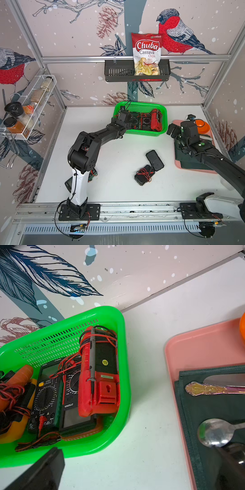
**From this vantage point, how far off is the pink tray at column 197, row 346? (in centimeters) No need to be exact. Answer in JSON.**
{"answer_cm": 31}

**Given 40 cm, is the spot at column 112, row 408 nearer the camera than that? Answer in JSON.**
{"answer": true}

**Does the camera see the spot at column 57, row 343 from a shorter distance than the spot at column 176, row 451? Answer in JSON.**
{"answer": false}

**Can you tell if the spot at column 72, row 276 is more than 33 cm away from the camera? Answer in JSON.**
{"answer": true}

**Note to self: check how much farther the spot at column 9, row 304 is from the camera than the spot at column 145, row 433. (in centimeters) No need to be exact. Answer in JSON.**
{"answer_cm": 18}

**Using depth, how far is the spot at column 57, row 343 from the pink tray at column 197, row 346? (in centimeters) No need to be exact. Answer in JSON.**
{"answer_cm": 33}

